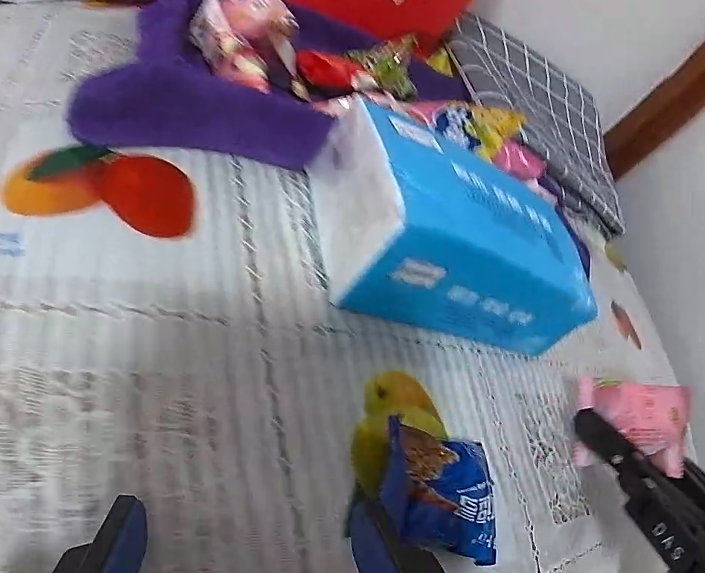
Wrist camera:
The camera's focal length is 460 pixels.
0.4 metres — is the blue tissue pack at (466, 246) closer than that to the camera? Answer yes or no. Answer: Yes
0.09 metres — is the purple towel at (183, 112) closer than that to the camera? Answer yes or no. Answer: No
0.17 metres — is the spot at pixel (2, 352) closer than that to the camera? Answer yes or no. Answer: Yes
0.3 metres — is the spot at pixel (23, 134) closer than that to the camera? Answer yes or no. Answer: Yes
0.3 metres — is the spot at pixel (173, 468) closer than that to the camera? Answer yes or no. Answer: Yes
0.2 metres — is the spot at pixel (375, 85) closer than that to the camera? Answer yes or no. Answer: No
